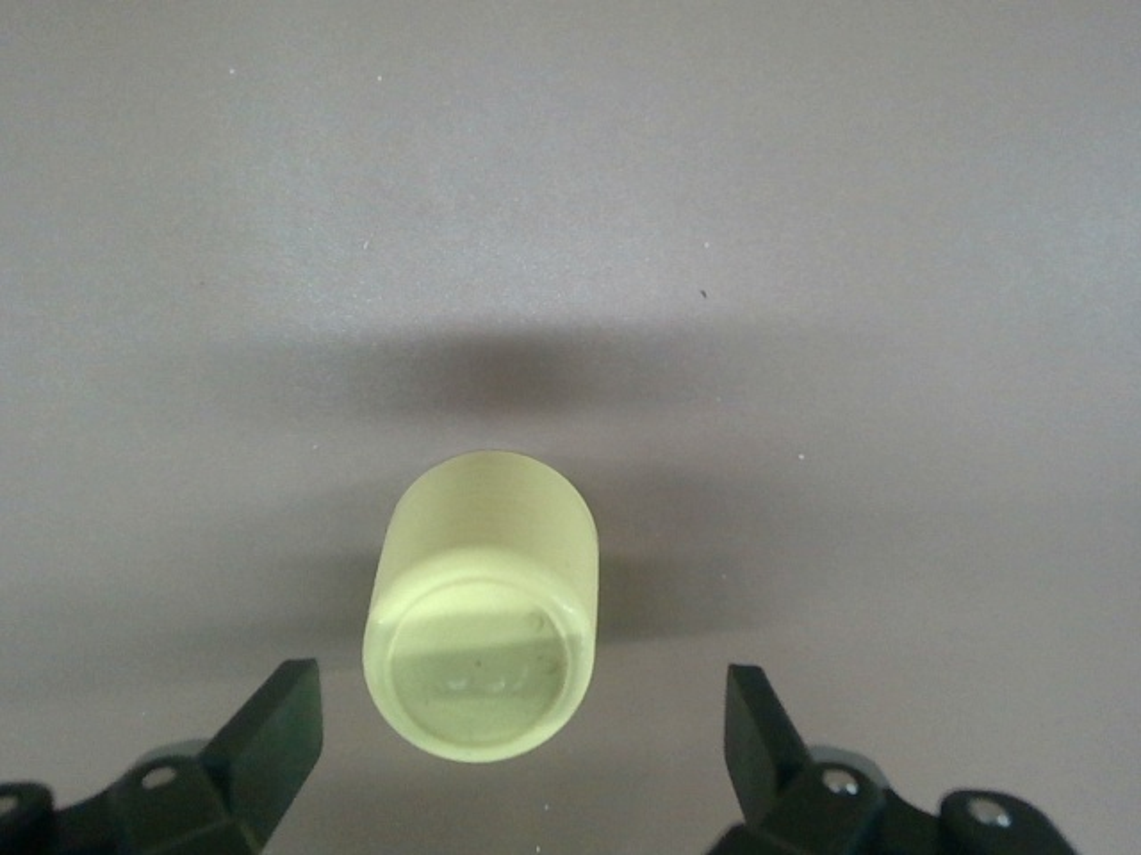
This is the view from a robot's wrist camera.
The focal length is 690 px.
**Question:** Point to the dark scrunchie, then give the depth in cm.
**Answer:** This image doesn't seem to have a dark scrunchie in it.

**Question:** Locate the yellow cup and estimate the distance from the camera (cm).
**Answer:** column 487, row 606, 16.5 cm

